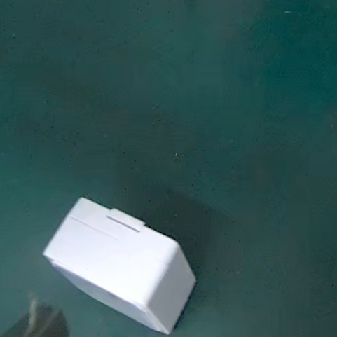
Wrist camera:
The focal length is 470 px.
### Which one is farther, camera-wise: the spot at pixel (144, 213) or the white square clock at (124, 265)? Reply in plain English.
It's the spot at pixel (144, 213).

### In terms of distance from the camera, does the spot at pixel (132, 212) exceed the spot at pixel (260, 319)?
Yes.

### distance camera the spot at pixel (211, 231)
Reply in plain English.
It's roughly 31.0 cm from the lens.

### camera to the spot at pixel (5, 292) distance pls
Reply in plain English.
Somewhere near 32.9 cm.

### Report the depth value at the spot at pixel (206, 205). Reply in plain English.
About 31.7 cm from the camera.

### Need depth of the spot at pixel (326, 221) from the camera. Reply in plain English.
About 29.3 cm.

